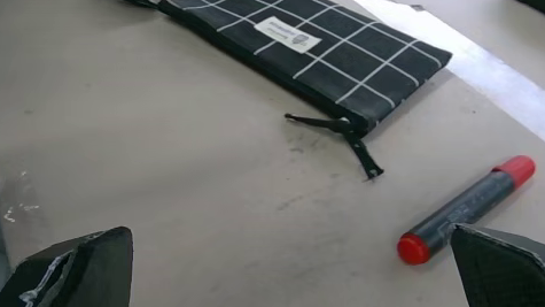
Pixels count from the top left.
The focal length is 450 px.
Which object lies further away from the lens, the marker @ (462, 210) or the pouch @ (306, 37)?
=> pouch
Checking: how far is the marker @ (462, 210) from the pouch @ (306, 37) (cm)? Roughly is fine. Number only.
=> 18
